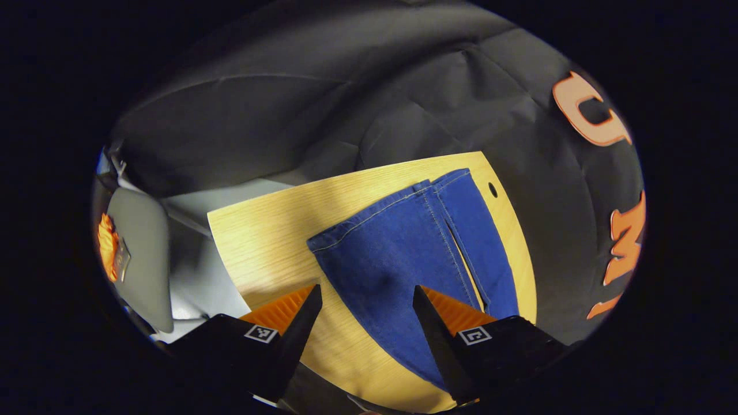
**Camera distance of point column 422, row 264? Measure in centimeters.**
It's roughly 23.0 centimeters from the lens.

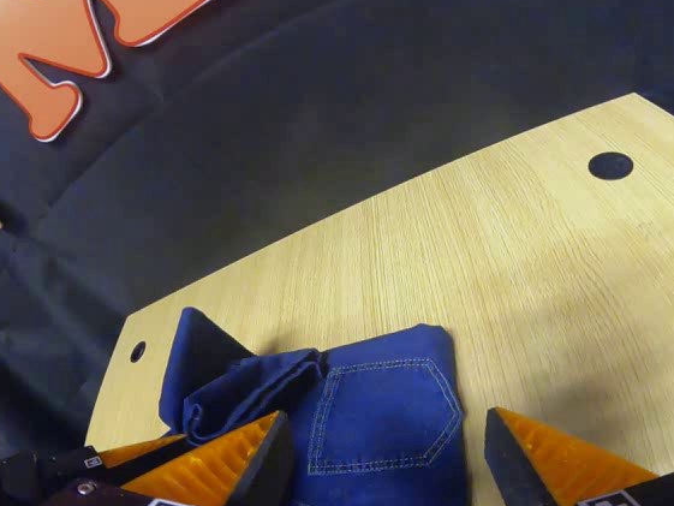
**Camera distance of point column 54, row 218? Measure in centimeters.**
It's roughly 51.0 centimeters from the lens.

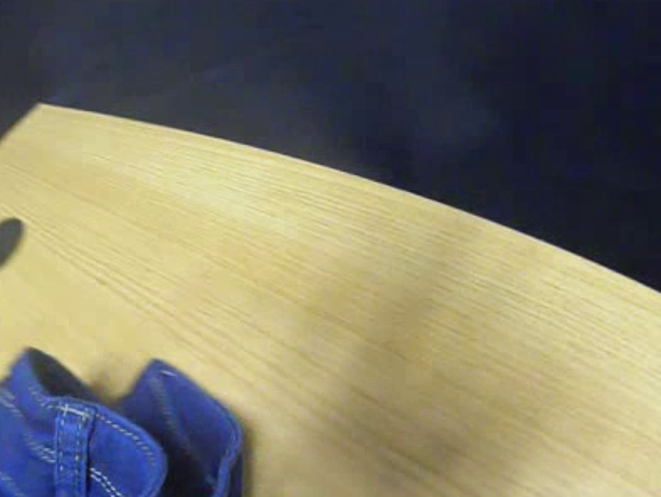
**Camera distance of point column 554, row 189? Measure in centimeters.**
It's roughly 50.7 centimeters from the lens.

